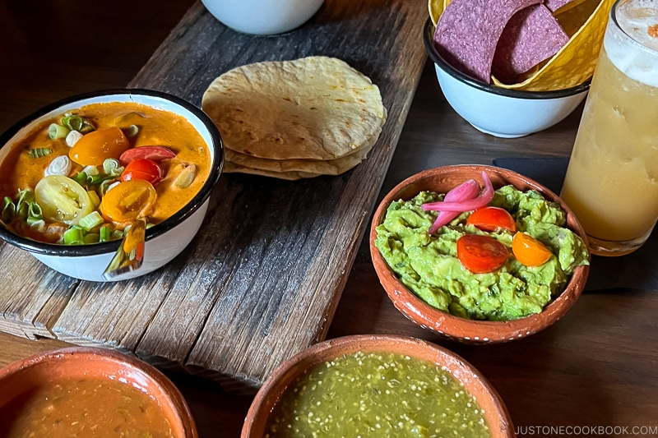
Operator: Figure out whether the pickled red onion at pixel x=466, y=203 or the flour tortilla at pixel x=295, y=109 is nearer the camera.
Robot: the pickled red onion
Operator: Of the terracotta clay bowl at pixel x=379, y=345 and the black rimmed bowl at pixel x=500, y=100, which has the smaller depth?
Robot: the terracotta clay bowl
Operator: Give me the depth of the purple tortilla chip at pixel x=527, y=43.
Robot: around 59.9cm
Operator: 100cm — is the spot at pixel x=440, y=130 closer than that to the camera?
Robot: yes
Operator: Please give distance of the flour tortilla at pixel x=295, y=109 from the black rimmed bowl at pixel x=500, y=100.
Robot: around 14.4cm
